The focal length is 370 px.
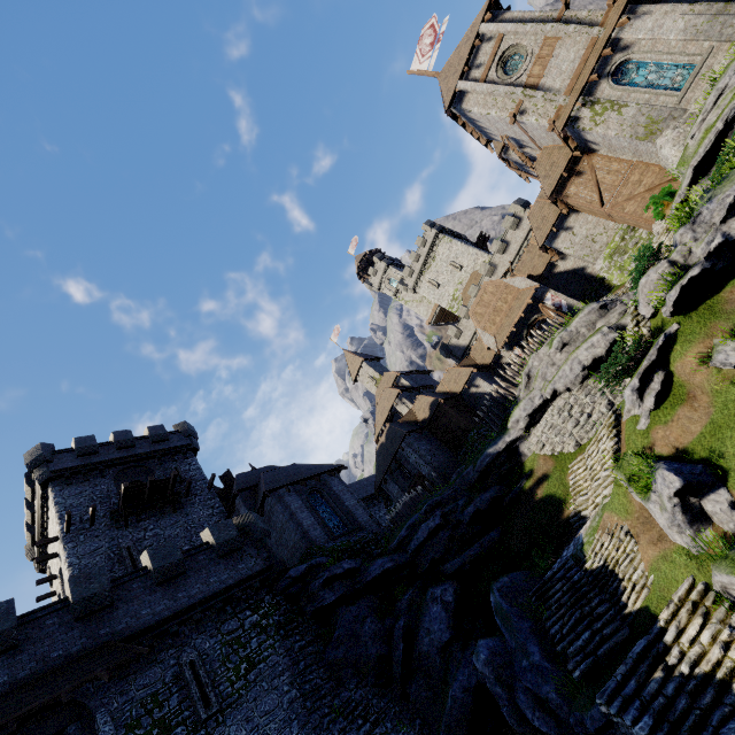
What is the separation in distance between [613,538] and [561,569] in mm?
2772

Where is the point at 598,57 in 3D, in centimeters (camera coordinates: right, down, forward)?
(1286, -1720, 2042)

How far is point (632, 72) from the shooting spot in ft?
65.9

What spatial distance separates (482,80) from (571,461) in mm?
25521

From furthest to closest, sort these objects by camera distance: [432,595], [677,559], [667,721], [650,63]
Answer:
[650,63] → [432,595] → [677,559] → [667,721]

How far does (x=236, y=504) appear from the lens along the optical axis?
27.6m

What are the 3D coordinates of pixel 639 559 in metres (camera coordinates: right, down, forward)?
(8.38, 5.94, 11.34)

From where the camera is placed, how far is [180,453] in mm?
32219

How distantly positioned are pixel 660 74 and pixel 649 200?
20.4ft

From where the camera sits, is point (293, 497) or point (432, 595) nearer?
point (432, 595)

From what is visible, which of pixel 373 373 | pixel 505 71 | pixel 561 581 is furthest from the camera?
pixel 373 373

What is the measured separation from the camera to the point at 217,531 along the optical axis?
20.1 m

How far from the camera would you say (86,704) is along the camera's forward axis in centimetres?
1339

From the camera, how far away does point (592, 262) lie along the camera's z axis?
27250mm

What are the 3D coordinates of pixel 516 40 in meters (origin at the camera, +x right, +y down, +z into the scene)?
(9.59, -21.07, 23.70)

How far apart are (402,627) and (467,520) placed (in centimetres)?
633

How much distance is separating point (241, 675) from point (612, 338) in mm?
23598

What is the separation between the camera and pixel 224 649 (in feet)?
53.8

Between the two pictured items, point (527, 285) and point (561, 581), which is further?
point (527, 285)

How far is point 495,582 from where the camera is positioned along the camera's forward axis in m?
16.0

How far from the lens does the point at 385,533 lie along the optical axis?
2511cm

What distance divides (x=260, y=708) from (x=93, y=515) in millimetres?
16609

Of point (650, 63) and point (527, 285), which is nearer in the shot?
point (650, 63)
